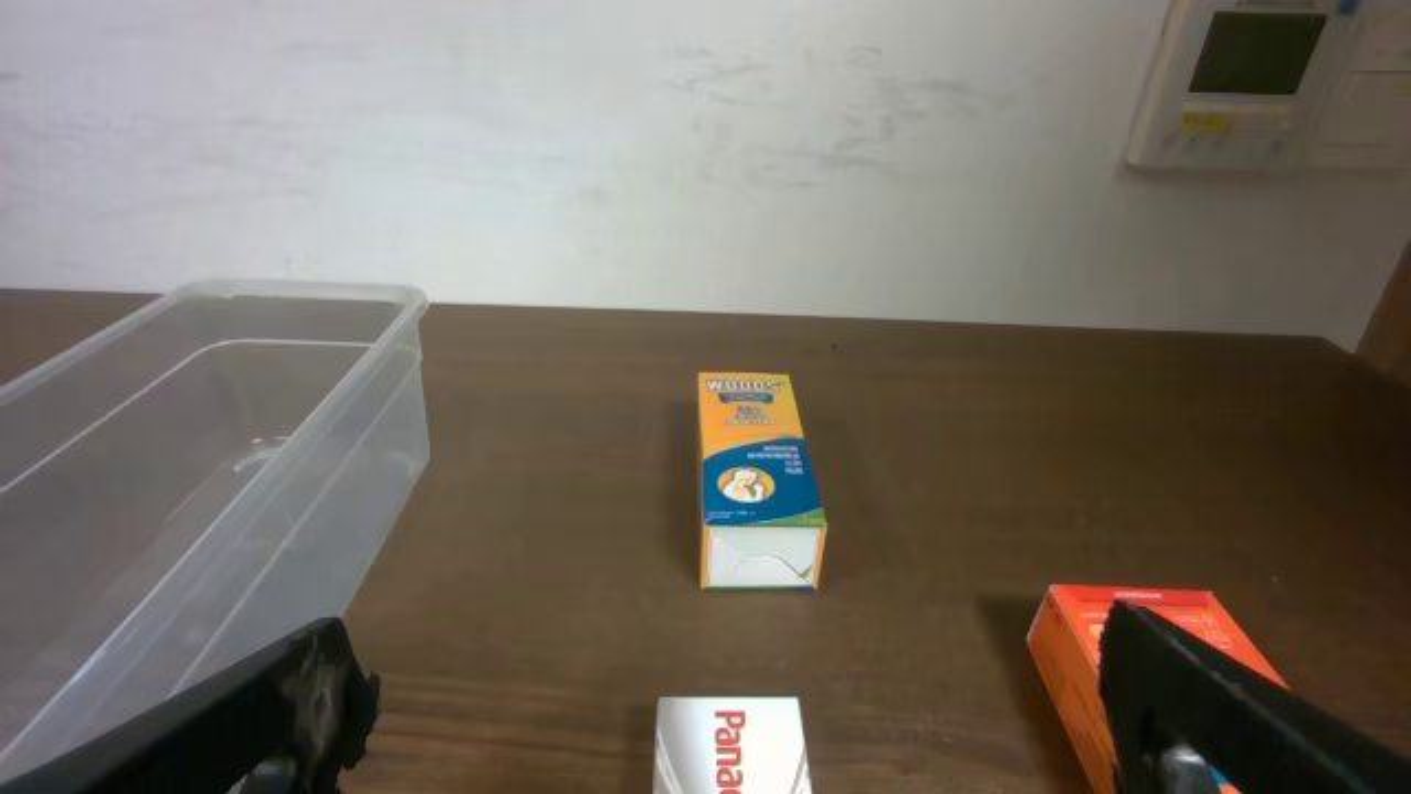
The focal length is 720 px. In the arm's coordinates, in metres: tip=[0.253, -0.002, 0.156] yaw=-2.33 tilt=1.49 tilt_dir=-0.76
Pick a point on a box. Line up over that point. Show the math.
Box: at (761, 503)
Going straight down, the gripper lands: below the image
Error right in the image ~ 0.032 m
Error up in the image ~ 0.201 m
Image right, in the arm's axes = (cos(yaw), sin(yaw)) = (cos(-2.33), sin(-2.33)) = (-0.688, -0.725)
Image up, in the arm's axes = (-sin(yaw), cos(yaw)) = (0.725, -0.688)
Move = error right * image right + error up * image up = 0.032 * (-0.688, -0.725) + 0.201 * (0.725, -0.688) = (0.124, -0.161) m
Goal = tip + move = (0.253, -0.002) + (0.124, -0.161) = (0.377, -0.163) m
Length of the move = sqrt(0.124**2 + (-0.161)**2) = 0.203 m
Already lined up (within 0.02 m)? 0.203 >= 0.02, so no
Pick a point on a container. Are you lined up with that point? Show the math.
Container: at (217, 448)
Going straight down, the gripper lands: below the image
Error right in the image ~ -0.271 m
Error up in the image ~ 0.267 m
Image right, in the arm's axes = (cos(yaw), sin(yaw)) = (cos(-2.33), sin(-2.33)) = (-0.688, -0.725)
Image up, in the arm's axes = (-sin(yaw), cos(yaw)) = (0.725, -0.688)
Move = error right * image right + error up * image up = -0.271 * (-0.688, -0.725) + 0.267 * (0.725, -0.688) = (0.380, 0.013) m
Goal = tip + move = (0.253, -0.002) + (0.380, 0.013) = (0.633, 0.011) m
Length of the move = sqrt(0.380**2 + 0.013**2) = 0.380 m
Lined up (within 0.02 m)? 0.380 >= 0.02, so no
